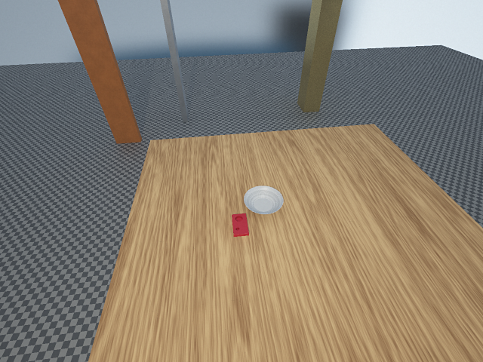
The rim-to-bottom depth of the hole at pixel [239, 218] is 8 millimeters.
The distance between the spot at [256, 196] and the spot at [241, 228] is 127 millimeters.
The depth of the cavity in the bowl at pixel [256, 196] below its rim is 24 millimeters.
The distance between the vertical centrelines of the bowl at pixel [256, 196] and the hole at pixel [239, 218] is 90 millimeters.
